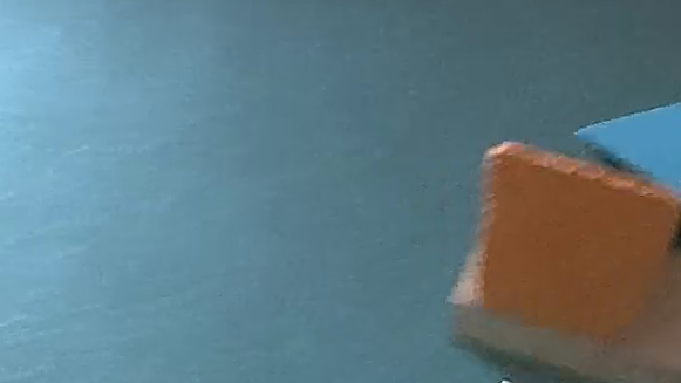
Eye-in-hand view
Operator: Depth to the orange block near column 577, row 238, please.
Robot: 13.0 centimetres from the camera.
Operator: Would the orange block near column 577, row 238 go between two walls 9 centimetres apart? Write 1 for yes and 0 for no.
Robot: 1
